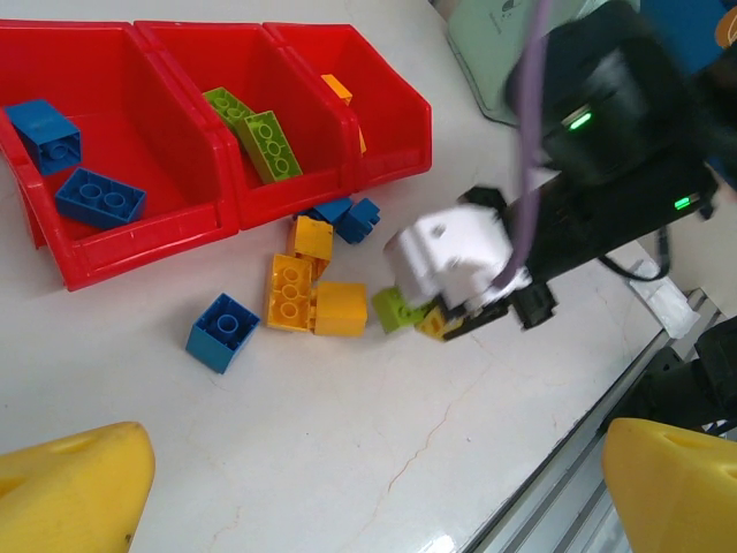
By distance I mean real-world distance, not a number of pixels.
The spot at 548,70 and the spot at 205,328 are 24.6 cm apart.
The spot at 341,241 and the spot at 235,217 are 11.9 cm apart.
The spot at 234,106 and the spot at 593,404 are 46.7 cm apart.
Between the spot at 234,106 and the spot at 618,158, the one closer to the camera is the spot at 618,158.
The distance between the lens and the spot at 548,70 is 20.8 cm.
From the look of it, the spot at 593,404 is 46.5 cm from the camera.
